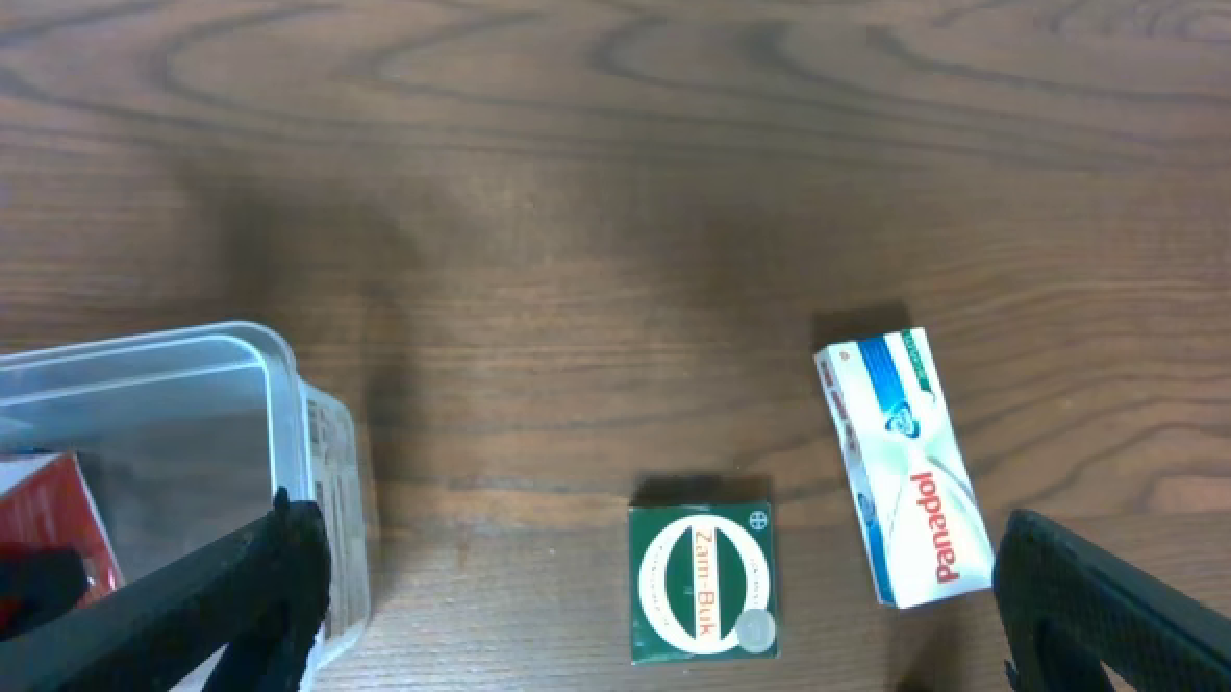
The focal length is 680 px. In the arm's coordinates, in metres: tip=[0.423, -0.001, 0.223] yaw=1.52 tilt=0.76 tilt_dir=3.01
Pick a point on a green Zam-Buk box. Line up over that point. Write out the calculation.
Green Zam-Buk box: at (700, 545)
Going straight down, the gripper lands at: (624, 548)
Gap right in the picture ≈ 0.032 m
Gap up in the picture ≈ 0.002 m
Picture right, in the arm's axes = (cos(yaw), sin(yaw)) = (cos(1.52), sin(1.52)) = (0.051, 0.999)
Picture up, in the arm's axes = (-sin(yaw), cos(yaw)) = (-0.999, 0.051)
Move = gap right × picture right + gap up × picture up = 0.032 × (0.051, 0.999) + 0.002 × (-0.999, 0.051) = (0.000, 0.032) m
New position = tip + move = (0.423, -0.001) + (0.000, 0.032) = (0.423, 0.031) m
Length of the move = √(0.000² + 0.032²) = 0.032 m
Already lined up (within 0.02 m)? 0.032 ≥ 0.02, so no
